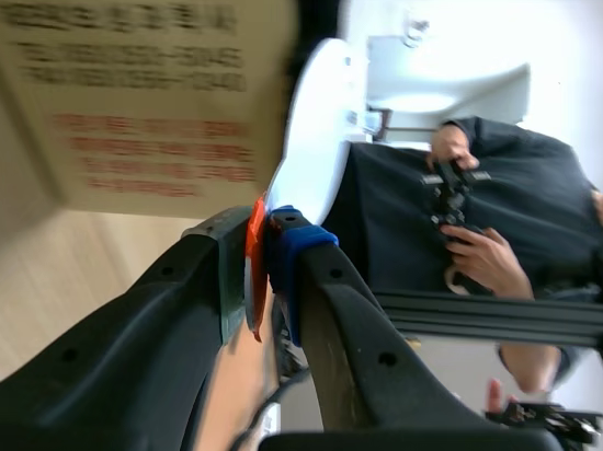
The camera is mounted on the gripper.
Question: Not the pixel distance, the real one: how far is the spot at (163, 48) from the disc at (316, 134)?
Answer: 2.1 inches.

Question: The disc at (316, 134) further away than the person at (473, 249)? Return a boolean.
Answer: False

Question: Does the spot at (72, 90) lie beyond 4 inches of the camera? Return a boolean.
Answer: True

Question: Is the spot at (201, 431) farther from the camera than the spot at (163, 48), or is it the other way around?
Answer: The spot at (201, 431).

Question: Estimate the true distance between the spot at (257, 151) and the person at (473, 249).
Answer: 29.6 inches.

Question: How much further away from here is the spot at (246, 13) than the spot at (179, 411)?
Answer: 1.5 inches.

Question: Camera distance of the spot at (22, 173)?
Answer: 6.3 inches.

